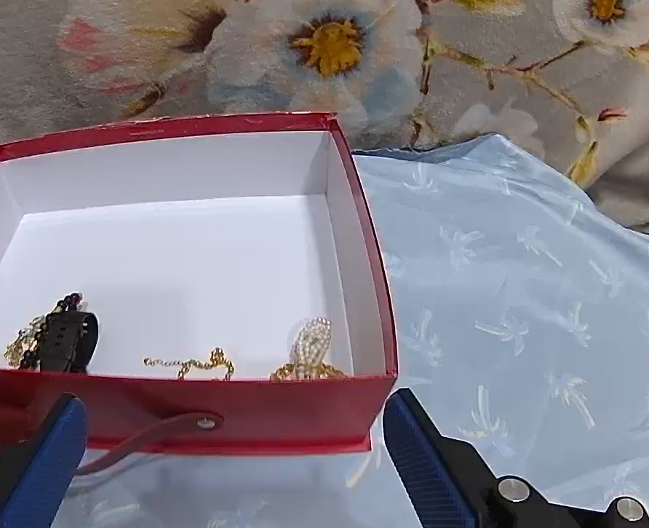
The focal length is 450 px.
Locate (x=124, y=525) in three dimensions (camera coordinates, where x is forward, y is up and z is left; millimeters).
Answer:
(212, -153, 110)

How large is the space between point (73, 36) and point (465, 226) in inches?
16.46

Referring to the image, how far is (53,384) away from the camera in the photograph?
191 millimetres

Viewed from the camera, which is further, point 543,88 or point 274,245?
point 543,88

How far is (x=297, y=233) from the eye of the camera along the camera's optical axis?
39.5 centimetres

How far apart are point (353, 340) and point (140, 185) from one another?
245mm

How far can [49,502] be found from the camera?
7.4cm

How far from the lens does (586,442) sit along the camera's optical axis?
0.910ft

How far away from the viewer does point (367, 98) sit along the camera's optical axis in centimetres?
45.0

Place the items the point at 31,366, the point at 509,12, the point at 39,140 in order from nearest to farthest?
the point at 31,366, the point at 39,140, the point at 509,12

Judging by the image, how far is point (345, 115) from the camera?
1.509 feet

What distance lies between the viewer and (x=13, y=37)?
12.81 inches

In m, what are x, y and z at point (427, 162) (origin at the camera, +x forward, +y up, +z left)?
(0.473, 0.108, -0.114)

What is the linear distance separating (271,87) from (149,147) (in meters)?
0.14

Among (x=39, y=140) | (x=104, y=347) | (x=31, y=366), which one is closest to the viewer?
(x=31, y=366)

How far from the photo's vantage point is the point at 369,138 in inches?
19.27

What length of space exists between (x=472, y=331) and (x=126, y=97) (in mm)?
397

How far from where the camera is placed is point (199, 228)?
0.39 m

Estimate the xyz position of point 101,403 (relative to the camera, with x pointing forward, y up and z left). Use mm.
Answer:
(208, -74, 115)

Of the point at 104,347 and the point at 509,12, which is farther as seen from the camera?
the point at 509,12

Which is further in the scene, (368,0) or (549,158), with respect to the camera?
(549,158)

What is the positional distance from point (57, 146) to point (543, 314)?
0.47m

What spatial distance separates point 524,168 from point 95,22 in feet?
1.55
